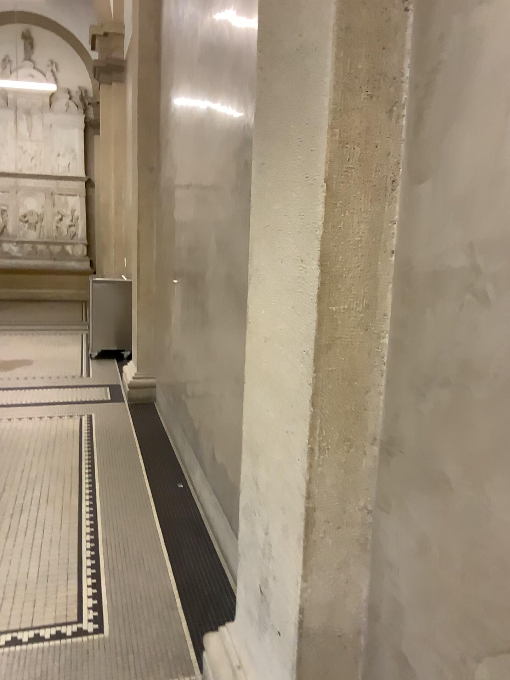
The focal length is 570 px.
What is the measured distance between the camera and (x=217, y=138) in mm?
2775

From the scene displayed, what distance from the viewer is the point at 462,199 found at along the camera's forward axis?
3.29ft

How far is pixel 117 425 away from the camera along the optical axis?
4.65 meters

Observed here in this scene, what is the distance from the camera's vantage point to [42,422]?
4594mm

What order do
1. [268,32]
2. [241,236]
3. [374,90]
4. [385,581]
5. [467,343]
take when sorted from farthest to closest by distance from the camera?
[241,236] → [268,32] → [385,581] → [374,90] → [467,343]

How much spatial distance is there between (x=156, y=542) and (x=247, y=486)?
1400mm

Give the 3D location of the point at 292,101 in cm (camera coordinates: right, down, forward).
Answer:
(8, -55, 132)

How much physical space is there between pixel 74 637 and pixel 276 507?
1.25 metres

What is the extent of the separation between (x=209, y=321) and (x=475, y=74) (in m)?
2.14

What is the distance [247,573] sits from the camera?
5.60 feet

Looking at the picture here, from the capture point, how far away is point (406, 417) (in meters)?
1.19

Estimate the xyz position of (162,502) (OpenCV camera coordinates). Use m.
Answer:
(-0.55, 0.96, 3.31)

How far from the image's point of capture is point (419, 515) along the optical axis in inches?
44.8

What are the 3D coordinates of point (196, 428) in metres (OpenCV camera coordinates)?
(-0.36, 0.54, 3.42)

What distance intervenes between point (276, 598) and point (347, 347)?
70 centimetres

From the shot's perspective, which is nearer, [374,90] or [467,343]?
[467,343]

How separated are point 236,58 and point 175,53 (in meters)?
2.02

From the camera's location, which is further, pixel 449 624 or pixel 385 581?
pixel 385 581

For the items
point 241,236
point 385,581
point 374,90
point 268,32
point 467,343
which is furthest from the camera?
point 241,236

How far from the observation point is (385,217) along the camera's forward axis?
1.22 metres

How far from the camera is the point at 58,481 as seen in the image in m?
3.54

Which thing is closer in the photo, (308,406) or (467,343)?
(467,343)

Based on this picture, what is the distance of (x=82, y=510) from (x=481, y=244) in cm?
284
